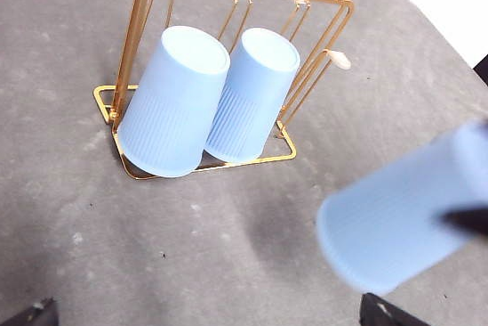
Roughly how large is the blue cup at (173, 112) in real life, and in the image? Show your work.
True span ≈ 12.4 cm
Edges: (146, 171), (209, 35)
Apparent span = sqrt((209 - 146)^2 + (171 - 35)^2) = 150 px
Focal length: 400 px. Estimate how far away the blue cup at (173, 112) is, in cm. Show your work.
Depth = focal length * true span / apparent span = 400 * 12.4 / 150 = 33.1 cm
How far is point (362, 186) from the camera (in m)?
0.281
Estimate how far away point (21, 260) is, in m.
0.328
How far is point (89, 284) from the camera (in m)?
0.338
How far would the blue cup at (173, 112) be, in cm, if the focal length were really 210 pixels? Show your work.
Depth = focal length * true span / apparent span = 210 * 12.4 / 150 = 17.4 cm
